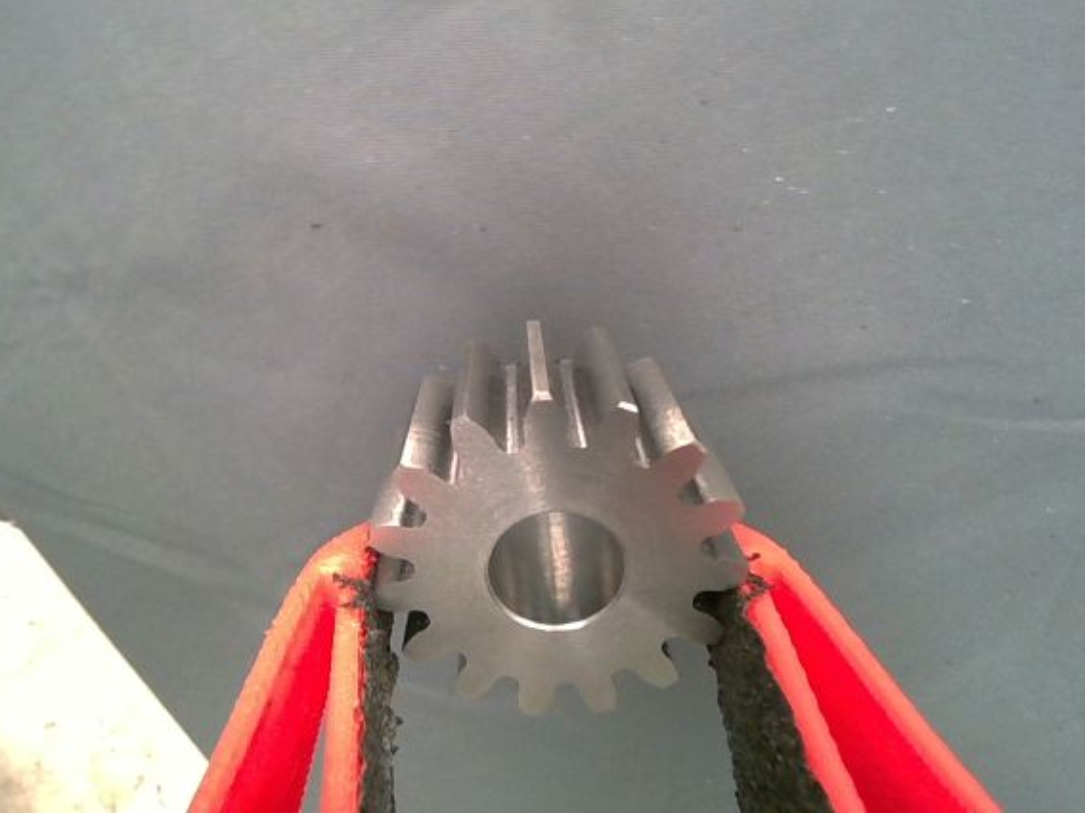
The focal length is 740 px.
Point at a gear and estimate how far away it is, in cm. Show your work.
Pixel: (531, 588)
Edges: (455, 384), (628, 668)
Apparent size = √((628 - 455)² + (668 - 384)²) = 333 px
Actual size ≈ 3.9 cm
Distance from the camera = focal length · actual size / apparent size = 740 · 3.9 / 333 = 8.7 cm
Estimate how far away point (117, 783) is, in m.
1.580
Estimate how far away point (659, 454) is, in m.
0.076
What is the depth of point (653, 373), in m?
0.088
